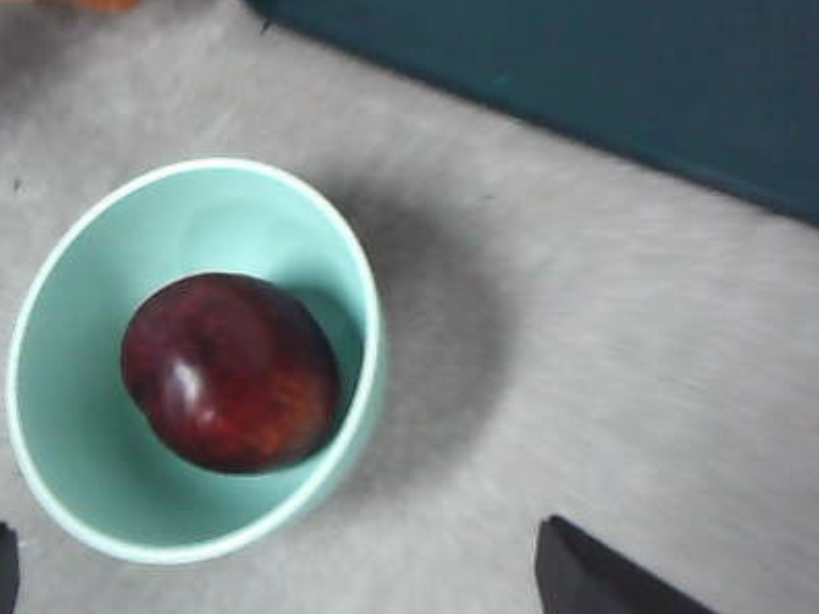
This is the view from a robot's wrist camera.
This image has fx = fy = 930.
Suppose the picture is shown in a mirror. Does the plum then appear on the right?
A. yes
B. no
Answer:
A
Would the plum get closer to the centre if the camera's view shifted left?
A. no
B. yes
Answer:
B
